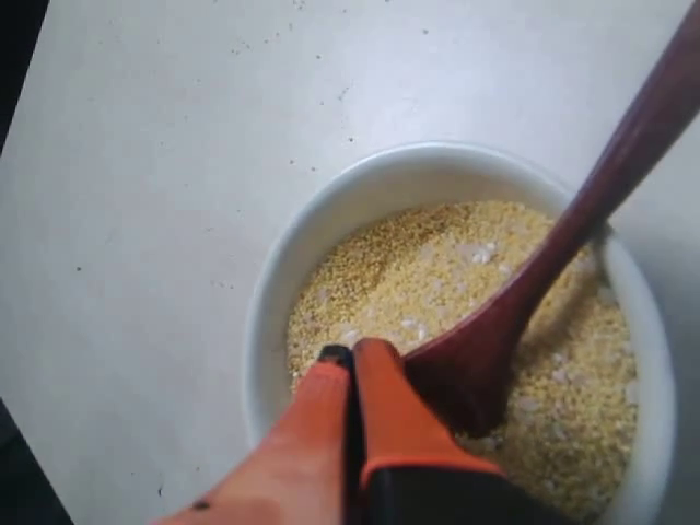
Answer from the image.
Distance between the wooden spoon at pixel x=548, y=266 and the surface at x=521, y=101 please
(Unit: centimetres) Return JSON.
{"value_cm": 9.2}
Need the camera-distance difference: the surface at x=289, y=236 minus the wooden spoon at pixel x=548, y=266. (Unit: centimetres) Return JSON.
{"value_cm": 5.7}
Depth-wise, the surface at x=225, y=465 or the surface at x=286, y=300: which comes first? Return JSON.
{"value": "surface at x=286, y=300"}
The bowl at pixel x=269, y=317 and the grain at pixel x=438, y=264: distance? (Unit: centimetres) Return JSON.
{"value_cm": 6.2}
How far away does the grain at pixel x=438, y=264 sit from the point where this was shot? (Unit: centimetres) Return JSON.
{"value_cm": 16.9}
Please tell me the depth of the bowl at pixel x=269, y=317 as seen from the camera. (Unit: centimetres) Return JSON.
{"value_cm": 18.8}
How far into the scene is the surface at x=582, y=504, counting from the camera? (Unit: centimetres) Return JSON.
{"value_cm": 12.1}
